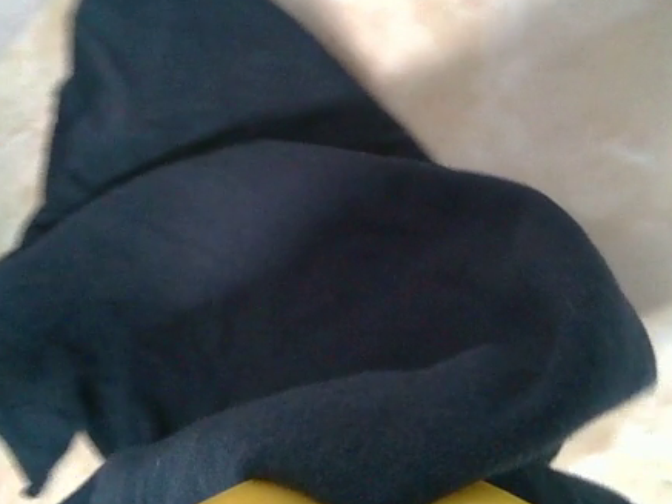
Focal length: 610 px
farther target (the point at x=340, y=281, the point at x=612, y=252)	the point at x=340, y=281
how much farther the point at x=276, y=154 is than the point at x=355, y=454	21.5 centimeters
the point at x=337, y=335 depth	28.2 centimeters
